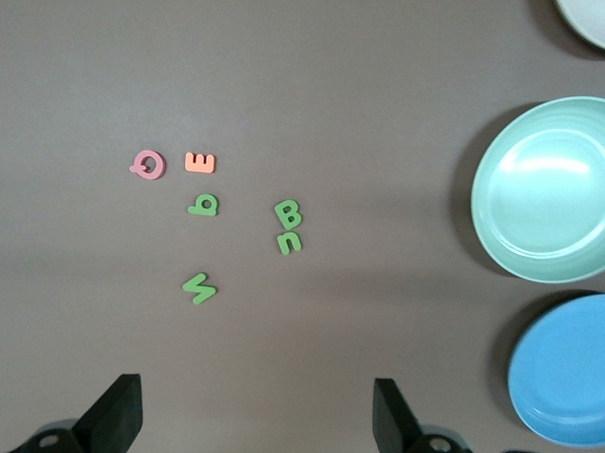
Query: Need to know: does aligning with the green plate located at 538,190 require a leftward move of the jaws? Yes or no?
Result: No
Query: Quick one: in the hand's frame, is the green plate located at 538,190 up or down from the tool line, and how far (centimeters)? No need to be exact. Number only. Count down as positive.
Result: -10
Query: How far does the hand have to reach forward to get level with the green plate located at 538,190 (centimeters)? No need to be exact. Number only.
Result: 29
